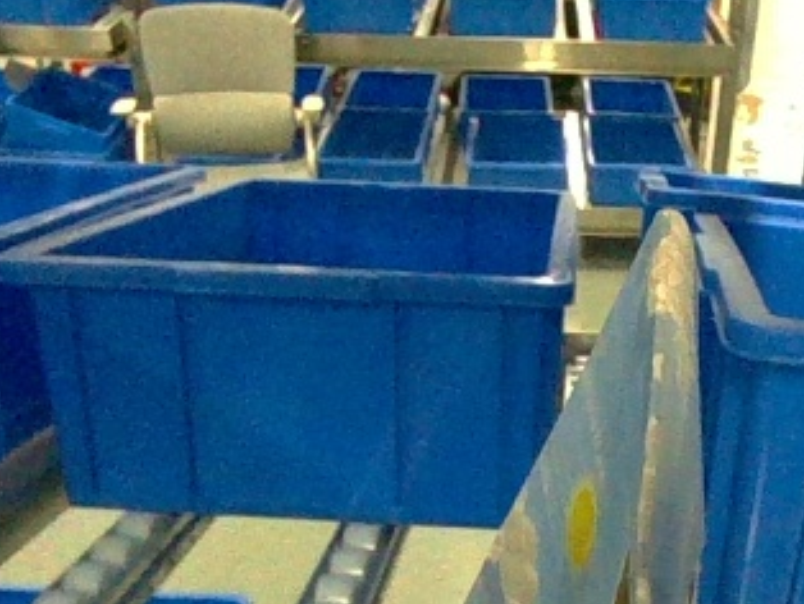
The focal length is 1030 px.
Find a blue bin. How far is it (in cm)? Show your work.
Position in the image: (188, 316)
Edge pixels: (44, 340), (558, 360)
Apparent size = √((558 − 44)² + (360 − 340)²) = 514 px
Real size ≈ 31.3 cm
Depth = focal length × real size ÷ apparent size = 1030 × 31.3 ÷ 514 = 62.7 cm
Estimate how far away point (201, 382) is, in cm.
63.1
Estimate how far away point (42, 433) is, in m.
0.719
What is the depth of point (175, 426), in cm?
64.4
